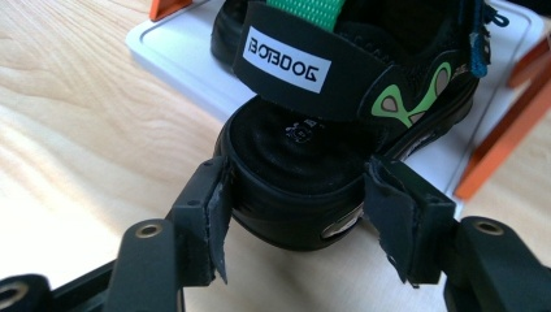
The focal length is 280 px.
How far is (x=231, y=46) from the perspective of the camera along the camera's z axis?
0.172 meters

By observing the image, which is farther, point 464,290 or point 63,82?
point 63,82

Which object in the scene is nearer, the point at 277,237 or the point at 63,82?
the point at 277,237

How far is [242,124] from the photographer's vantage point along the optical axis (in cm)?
11.1

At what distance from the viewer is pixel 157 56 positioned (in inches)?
7.68

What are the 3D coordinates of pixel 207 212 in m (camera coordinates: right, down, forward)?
(-0.017, 0.014, 0.070)

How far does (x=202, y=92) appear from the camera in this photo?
177mm

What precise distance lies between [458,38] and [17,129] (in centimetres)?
23.8

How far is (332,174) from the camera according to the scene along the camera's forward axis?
0.094m

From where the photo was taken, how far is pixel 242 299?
0.397ft

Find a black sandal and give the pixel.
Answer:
(325, 122)

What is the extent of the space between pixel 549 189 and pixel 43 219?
0.884 feet

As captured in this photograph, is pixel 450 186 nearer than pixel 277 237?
No

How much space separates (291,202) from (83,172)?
12.7 cm

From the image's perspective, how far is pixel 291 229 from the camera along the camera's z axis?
0.308ft

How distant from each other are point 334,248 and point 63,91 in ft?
0.648

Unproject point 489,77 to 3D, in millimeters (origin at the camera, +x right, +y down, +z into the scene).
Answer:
(151, -55, 198)

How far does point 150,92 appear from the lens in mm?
189
